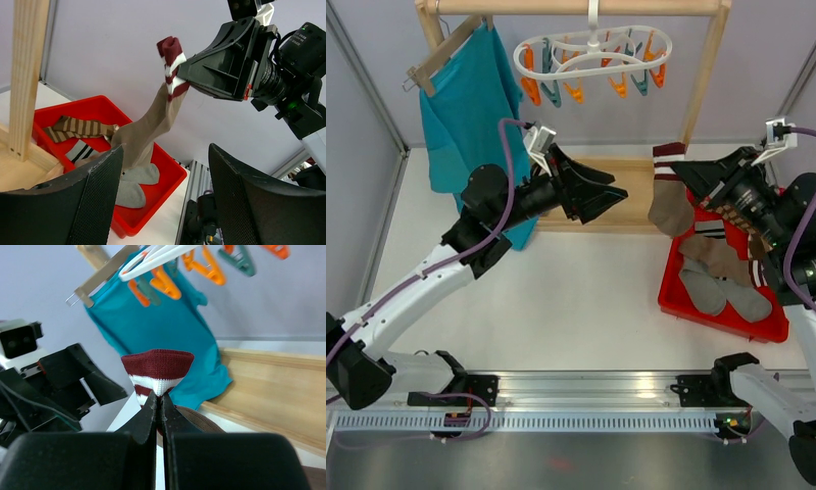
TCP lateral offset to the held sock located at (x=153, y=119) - Left 13mm.
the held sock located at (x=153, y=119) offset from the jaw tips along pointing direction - 79mm.
